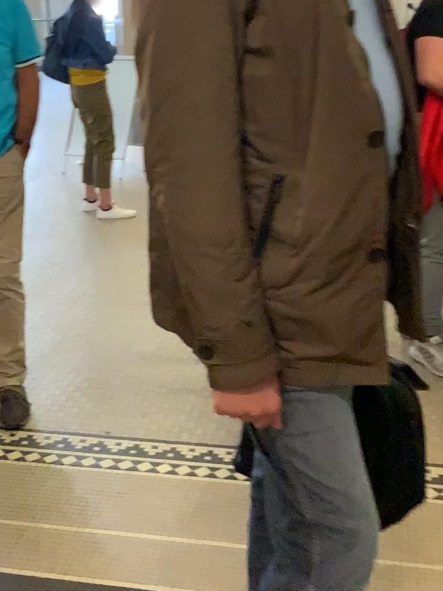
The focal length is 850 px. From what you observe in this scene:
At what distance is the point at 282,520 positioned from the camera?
1392 mm

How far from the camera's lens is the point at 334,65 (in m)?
1.17

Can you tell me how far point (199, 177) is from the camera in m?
1.15

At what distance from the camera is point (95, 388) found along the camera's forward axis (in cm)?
326

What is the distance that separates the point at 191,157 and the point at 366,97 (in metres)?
0.27

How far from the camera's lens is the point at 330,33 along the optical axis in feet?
3.83

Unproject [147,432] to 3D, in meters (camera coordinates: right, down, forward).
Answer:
(-0.25, 0.46, 2.92)

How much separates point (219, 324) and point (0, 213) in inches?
75.3

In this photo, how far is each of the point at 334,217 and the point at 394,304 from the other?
27 cm

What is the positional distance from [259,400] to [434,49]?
7.42 ft

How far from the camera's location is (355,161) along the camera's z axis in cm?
119

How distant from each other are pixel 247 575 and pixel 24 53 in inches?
75.2

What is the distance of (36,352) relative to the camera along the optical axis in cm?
359

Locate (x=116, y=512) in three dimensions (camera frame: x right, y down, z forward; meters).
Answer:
(-0.30, 0.61, 2.49)

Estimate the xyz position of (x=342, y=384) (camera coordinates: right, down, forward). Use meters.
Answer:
(0.19, 0.14, 1.33)

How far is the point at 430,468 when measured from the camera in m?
2.69

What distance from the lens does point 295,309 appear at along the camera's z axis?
1256mm
